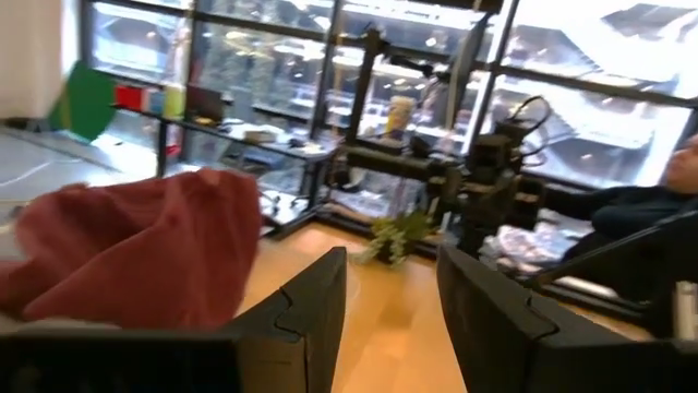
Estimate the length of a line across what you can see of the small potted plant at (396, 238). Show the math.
Physical size ≈ 12.5 cm
Edge pixels: (368, 245), (429, 232)
Apparent size = sqrt((429 - 368)^2 + (245 - 232)^2) = 62 px
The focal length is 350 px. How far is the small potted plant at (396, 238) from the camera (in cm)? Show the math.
Depth = focal length * physical size / apparent size = 350 * 12.5 / 62 = 70.6 cm
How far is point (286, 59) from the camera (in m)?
3.576
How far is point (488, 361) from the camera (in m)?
0.069
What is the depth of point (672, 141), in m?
2.745
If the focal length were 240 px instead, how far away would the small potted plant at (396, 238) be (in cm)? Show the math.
Depth = focal length * physical size / apparent size = 240 * 12.5 / 62 = 48.4 cm
